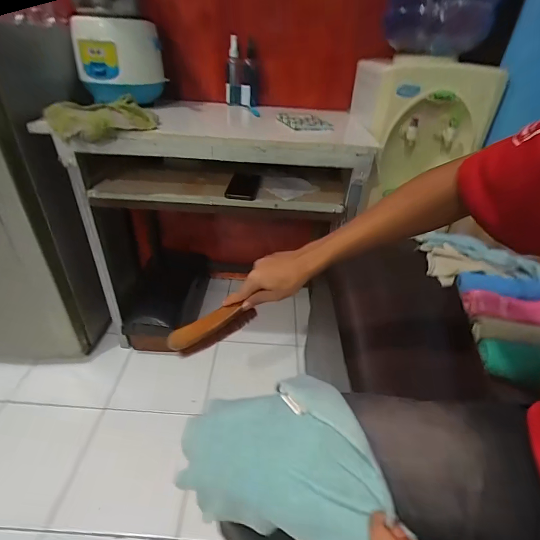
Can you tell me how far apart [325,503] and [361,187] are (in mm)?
677

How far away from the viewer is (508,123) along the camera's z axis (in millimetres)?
885

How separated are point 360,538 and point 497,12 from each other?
113.5cm

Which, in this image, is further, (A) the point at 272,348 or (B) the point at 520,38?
(A) the point at 272,348

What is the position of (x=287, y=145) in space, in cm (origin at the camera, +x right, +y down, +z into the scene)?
(4.0, -28.7, 74.0)

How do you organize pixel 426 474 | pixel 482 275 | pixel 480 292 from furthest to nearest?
pixel 482 275
pixel 480 292
pixel 426 474

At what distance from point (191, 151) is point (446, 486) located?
74.5 centimetres

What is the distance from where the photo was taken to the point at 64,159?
774mm

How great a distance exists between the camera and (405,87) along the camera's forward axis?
32.42 inches

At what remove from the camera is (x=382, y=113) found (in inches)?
36.28

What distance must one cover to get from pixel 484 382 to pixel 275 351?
806mm

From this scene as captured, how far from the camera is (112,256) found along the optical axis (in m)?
1.41

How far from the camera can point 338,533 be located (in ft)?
1.05

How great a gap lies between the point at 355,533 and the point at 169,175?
0.91m

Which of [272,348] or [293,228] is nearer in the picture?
[272,348]

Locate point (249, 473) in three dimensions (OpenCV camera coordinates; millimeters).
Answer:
(-22, 218, 346)

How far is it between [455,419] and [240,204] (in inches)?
25.89

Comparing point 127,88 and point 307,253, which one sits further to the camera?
point 127,88

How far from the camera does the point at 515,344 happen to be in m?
0.47

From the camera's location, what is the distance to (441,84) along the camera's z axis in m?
0.81

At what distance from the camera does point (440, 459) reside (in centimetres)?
31.1

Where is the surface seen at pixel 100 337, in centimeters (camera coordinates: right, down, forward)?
(-62.0, 24.6, 116.2)

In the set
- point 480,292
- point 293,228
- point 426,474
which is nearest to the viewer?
point 426,474
